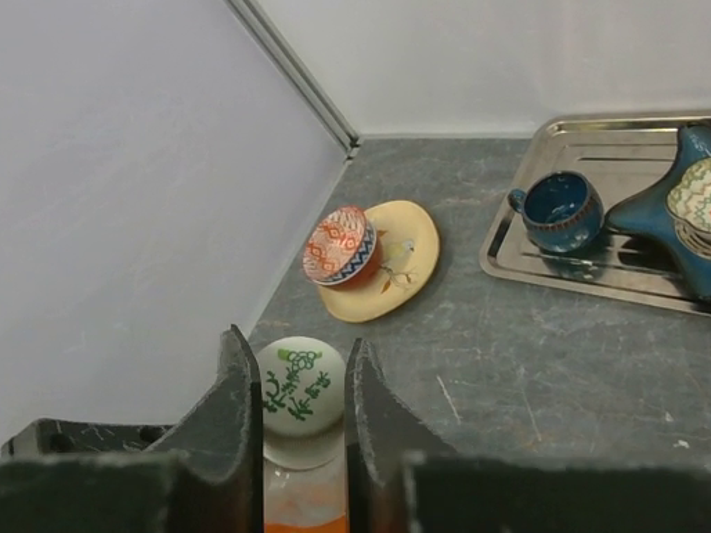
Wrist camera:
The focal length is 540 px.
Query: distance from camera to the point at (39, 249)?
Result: 27.0 in
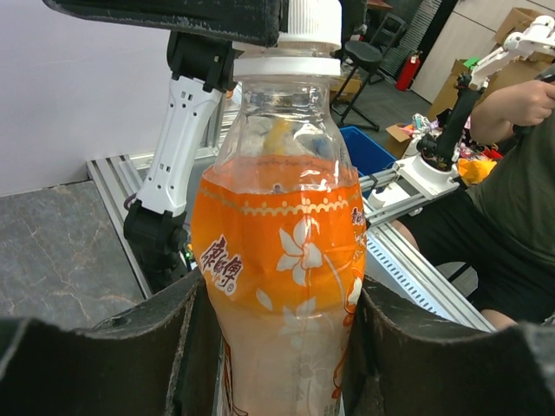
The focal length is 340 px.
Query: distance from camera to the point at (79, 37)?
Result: 22.4 in
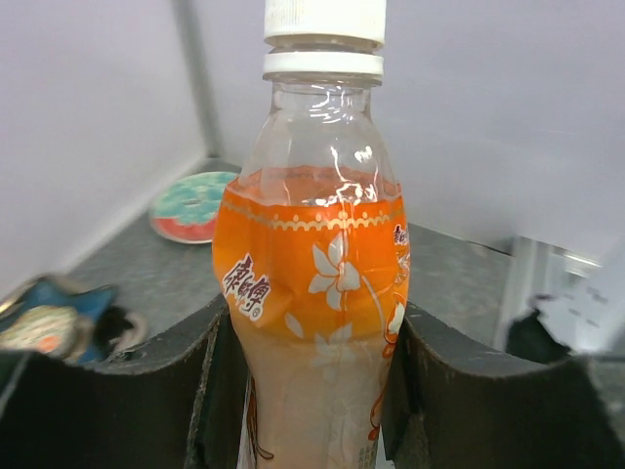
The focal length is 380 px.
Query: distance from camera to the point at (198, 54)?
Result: 31.6 in
